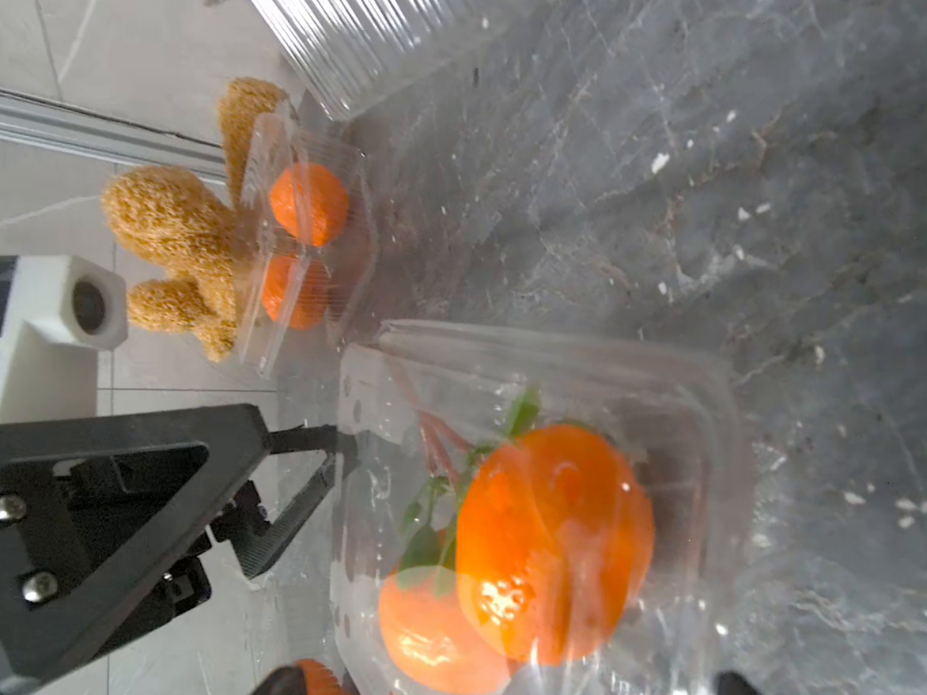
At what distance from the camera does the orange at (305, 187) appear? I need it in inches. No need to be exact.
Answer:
I'd estimate 15 in.
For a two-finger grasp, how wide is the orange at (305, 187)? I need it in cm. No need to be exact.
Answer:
Approximately 6 cm.
